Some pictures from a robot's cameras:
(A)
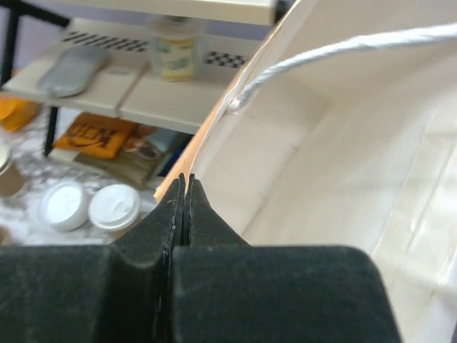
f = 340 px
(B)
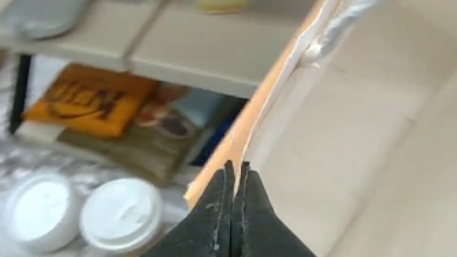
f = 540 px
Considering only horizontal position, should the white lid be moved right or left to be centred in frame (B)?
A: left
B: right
B
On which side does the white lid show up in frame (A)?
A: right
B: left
B
